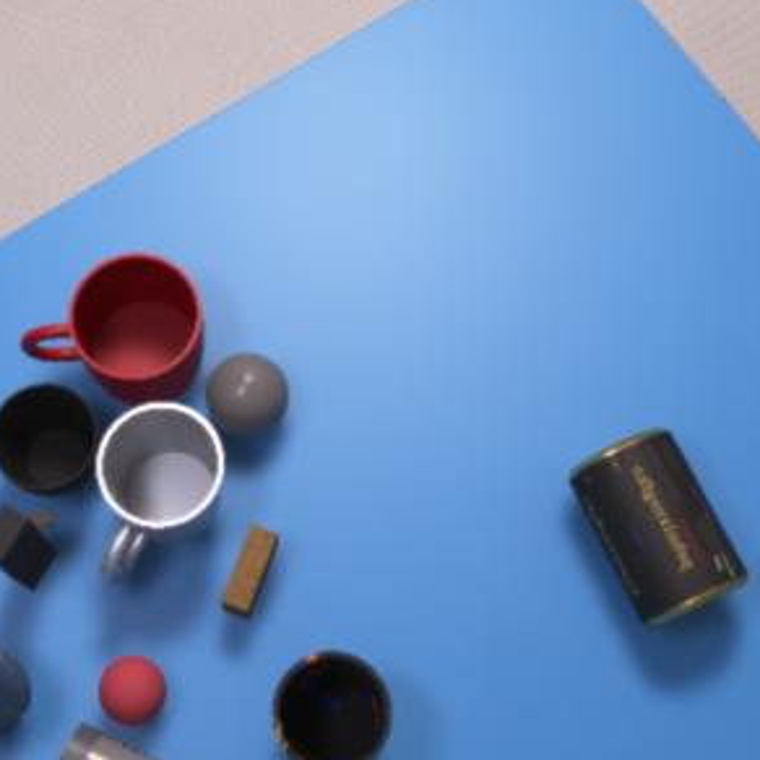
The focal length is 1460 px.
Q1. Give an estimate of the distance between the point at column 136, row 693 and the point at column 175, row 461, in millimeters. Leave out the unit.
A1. 160

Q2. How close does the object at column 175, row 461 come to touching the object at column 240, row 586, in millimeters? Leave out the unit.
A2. 26

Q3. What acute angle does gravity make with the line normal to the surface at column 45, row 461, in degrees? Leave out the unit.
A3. 0

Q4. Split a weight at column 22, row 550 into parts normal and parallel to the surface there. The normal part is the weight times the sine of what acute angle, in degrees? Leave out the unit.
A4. 1

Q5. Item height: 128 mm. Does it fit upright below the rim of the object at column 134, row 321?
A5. no

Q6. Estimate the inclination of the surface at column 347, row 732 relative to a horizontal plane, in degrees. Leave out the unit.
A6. 0

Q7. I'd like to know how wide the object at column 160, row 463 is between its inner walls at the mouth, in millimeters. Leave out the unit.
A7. 72

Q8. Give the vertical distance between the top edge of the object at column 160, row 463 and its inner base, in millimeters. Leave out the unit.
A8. 92

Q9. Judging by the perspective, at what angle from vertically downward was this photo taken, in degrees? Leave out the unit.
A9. 17

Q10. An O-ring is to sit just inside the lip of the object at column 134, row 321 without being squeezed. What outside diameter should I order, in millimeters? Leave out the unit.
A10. 81

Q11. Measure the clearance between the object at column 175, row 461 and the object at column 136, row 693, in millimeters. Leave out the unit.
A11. 44

